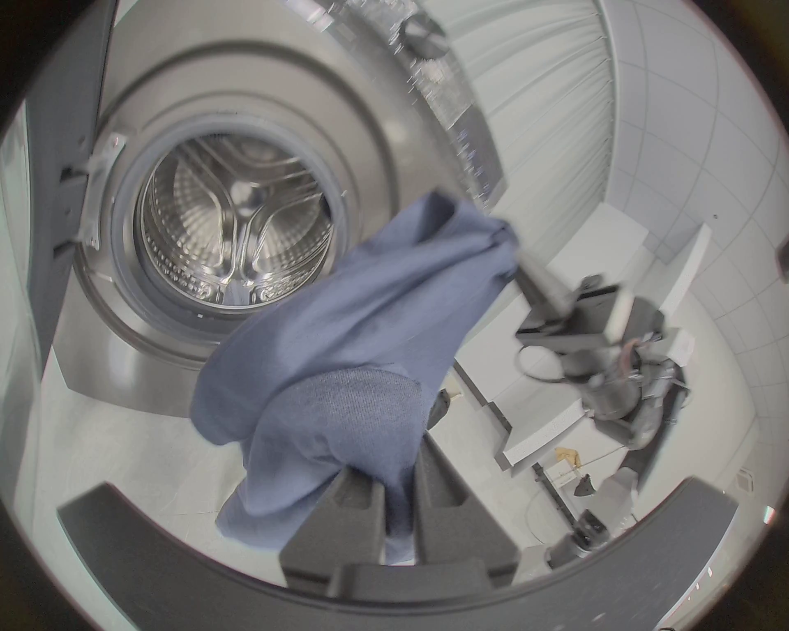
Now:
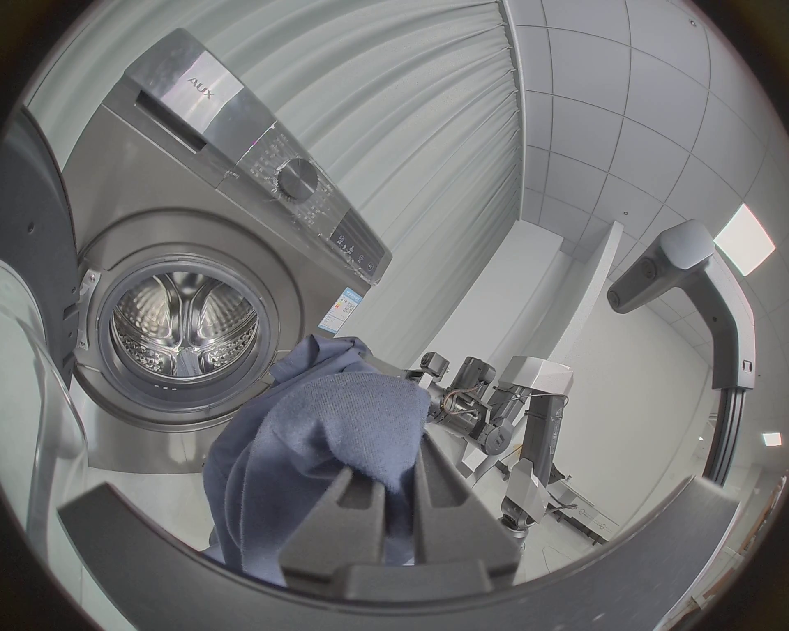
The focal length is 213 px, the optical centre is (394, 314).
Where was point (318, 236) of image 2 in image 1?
[436, 120]
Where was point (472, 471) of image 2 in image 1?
[511, 466]
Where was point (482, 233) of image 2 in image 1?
[567, 208]
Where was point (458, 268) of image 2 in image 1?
[537, 243]
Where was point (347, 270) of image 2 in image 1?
[461, 181]
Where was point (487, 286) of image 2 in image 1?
[563, 270]
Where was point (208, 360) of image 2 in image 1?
[261, 297]
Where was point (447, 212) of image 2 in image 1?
[537, 176]
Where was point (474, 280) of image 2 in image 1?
[549, 261]
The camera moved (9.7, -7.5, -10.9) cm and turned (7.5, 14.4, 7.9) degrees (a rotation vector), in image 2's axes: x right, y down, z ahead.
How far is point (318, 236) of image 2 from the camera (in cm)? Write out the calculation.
Same point in image 1: (436, 120)
Lens distortion: too large to triangulate
Estimated depth ≈ 33.9 cm
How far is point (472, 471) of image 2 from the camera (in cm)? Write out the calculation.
Same point in image 1: (511, 466)
Lens distortion: too large to triangulate
Estimated depth ≈ 147.2 cm
